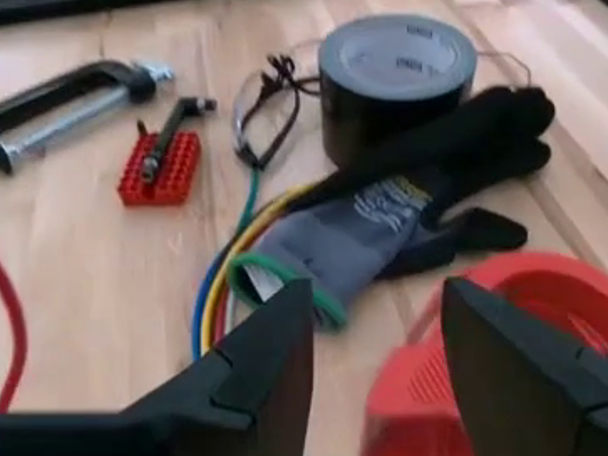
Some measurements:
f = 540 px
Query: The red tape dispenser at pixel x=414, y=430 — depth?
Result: 8.9 inches.
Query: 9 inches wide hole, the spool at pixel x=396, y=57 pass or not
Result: Yes.
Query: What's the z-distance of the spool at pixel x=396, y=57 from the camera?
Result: 16.1 inches.
